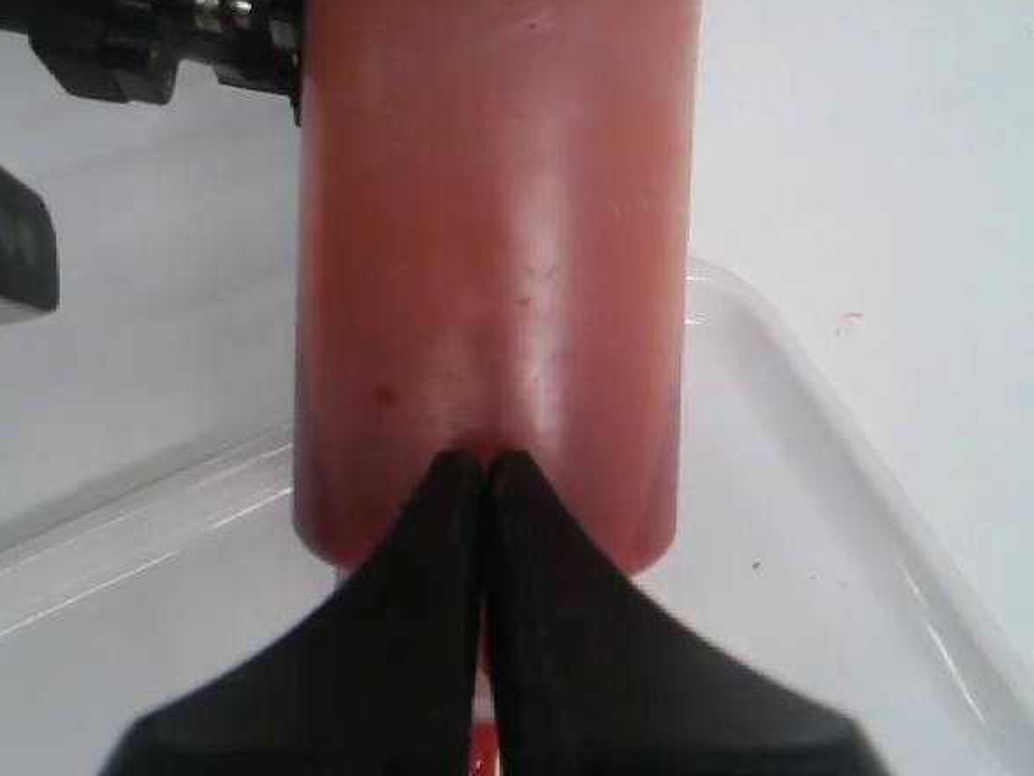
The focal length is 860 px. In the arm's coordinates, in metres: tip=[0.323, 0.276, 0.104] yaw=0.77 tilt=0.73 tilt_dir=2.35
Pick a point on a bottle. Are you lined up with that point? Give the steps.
Bottle: at (500, 76)
Where the gripper would land, going straight down: (468, 607)
Gap right in the image ~ 0.000 m
Gap up in the image ~ 0.062 m
Image right, in the arm's axes = (cos(yaw), sin(yaw)) = (cos(0.77), sin(0.77)) = (0.718, 0.696)
Image up, in the arm's axes = (-sin(yaw), cos(yaw)) = (-0.696, 0.718)
Move = gap right * image right + gap up * image up = 0.000 * (0.718, 0.696) + 0.062 * (-0.696, 0.718) = (-0.043, 0.045) m
Target = tip + move = (0.323, 0.276) + (-0.043, 0.045) = (0.280, 0.321) m
Distance to move = sqrt((-0.043)**2 + 0.045**2) = 0.062 m
Lined up (within 0.02 m)? 0.062 >= 0.02, so no
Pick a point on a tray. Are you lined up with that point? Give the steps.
Tray: at (800, 563)
Where the gripper would land, going straight down: (468, 607)
Gap right in the image ~ 0.087 m
Gap up in the image ~ 0.013 m
Image right, in the arm's axes = (cos(yaw), sin(yaw)) = (cos(0.77), sin(0.77)) = (0.718, 0.696)
Image up, in the arm's axes = (-sin(yaw), cos(yaw)) = (-0.696, 0.718)
Move = gap right * image right + gap up * image up = 0.087 * (0.718, 0.696) + 0.013 * (-0.696, 0.718) = (0.053, 0.070) m
Target = tip + move = (0.323, 0.276) + (0.053, 0.070) = (0.376, 0.346) m
Distance to move = sqrt(0.053**2 + 0.070**2) = 0.088 m
Lined up (within 0.02 m)? 0.088 >= 0.02, so no
